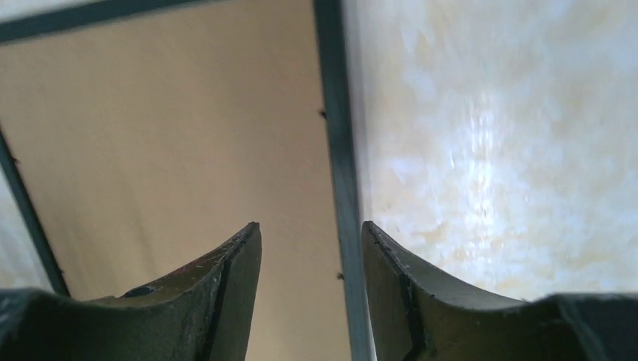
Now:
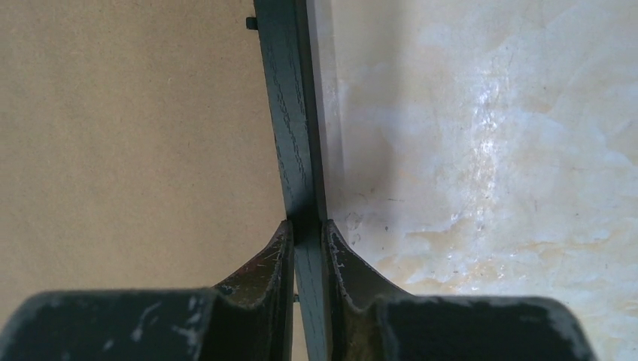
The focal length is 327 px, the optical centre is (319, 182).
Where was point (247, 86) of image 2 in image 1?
[314, 146]
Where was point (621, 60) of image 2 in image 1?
[518, 134]
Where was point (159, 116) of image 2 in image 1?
[255, 162]
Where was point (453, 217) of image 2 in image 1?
[438, 222]
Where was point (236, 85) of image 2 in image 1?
[307, 145]
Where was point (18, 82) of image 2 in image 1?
[162, 142]
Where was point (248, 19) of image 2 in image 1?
[320, 112]
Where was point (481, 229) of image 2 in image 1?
[455, 228]
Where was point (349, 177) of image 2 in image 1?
[374, 198]
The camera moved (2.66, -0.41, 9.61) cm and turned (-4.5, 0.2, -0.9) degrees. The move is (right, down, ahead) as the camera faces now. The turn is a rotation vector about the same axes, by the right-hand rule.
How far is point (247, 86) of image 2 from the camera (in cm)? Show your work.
Same point in image 1: (314, 146)
Lens distortion: small
Without the rotation = (314, 146) rotated by (4.5, -0.2, 0.9) degrees = (314, 120)
Parallax in x = 314 - 247 = 67 px
Pixels from centre = 314 - 319 = -5 px
Depth = (focal length · move right - pixels from centre · move ahead) / parallax = (327 · 2.66 - (-5) · 9.61) / 67 = (869.82 - (-48.05)) / 67 = 917.87 / 67 = 13.7 cm
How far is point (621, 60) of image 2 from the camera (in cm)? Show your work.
Same point in image 1: (518, 134)
Lens distortion: small
Without the rotation = (518, 134) rotated by (4.5, -0.2, 0.9) degrees = (520, 111)
Parallax in x = 520 - 621 = -101 px
Pixels from centre = 520 - 319 = 201 px
Depth = (focal length · move right - pixels from centre · move ahead) / parallax = (327 · 2.66 - 201 · 9.61) / (-101) = (869.82 - 1931.61) / (-101) = -1061.79 / (-101) = 10.5 cm
